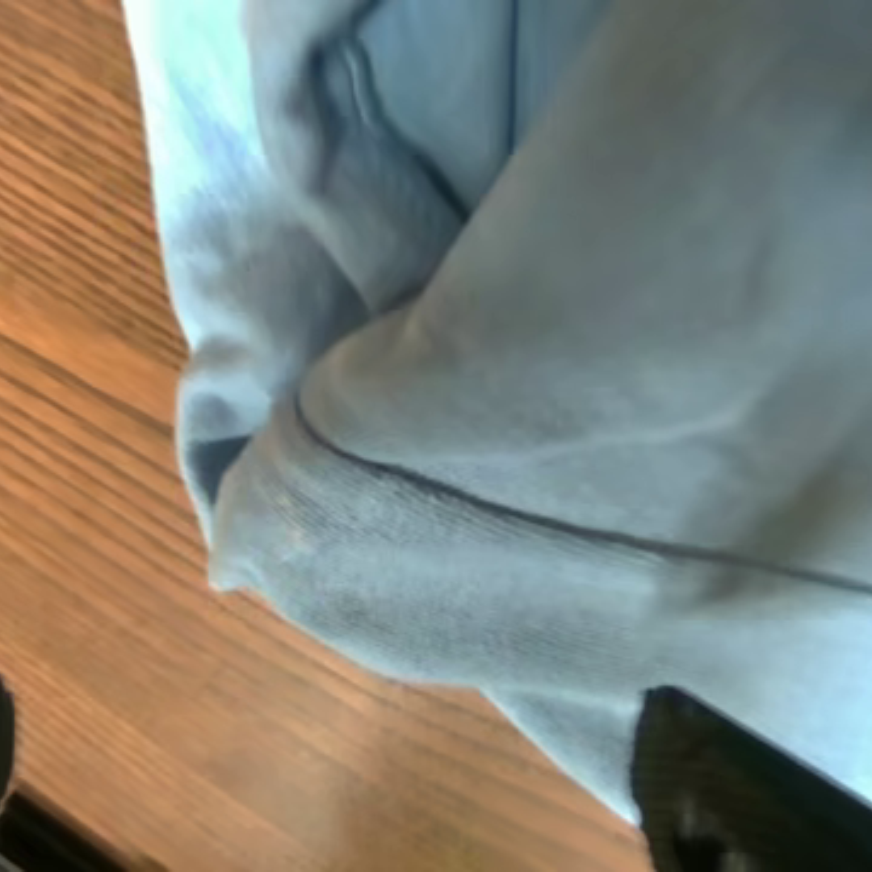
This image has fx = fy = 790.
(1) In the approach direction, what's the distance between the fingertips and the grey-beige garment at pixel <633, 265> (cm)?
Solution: About 3.5 centimetres
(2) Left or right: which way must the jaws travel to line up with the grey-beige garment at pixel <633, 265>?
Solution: Right
